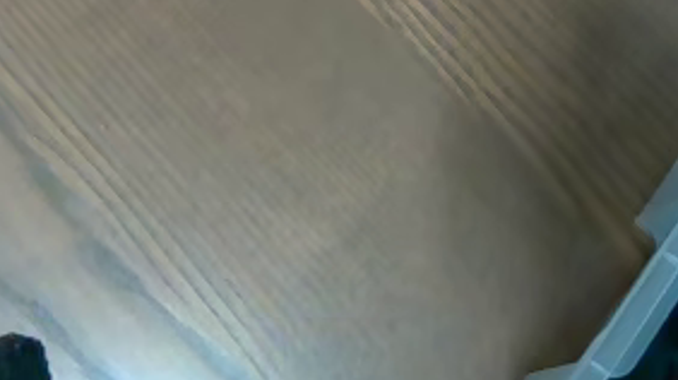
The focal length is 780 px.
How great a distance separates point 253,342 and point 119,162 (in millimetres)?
118

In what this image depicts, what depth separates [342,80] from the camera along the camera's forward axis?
0.44 metres

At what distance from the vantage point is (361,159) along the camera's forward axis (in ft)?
1.41

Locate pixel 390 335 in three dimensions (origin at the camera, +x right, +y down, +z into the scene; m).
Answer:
(0.028, 0.074, 0.416)

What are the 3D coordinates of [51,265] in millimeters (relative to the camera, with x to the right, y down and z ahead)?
(-145, 37, 416)

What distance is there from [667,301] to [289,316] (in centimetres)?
19.2

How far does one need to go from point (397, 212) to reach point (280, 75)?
10.0 cm

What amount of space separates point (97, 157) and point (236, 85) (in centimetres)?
8.2

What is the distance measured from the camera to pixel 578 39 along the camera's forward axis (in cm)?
44.6

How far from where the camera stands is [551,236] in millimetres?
427

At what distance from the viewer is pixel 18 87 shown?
0.43m

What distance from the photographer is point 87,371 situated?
0.41m

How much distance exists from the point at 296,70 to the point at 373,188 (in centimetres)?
7.9

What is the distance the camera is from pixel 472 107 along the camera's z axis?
0.44m

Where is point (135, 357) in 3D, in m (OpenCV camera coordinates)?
(-0.100, 0.082, 0.411)

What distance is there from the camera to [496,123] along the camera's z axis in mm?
436

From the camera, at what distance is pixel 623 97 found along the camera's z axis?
0.44 meters

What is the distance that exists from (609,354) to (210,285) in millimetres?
209
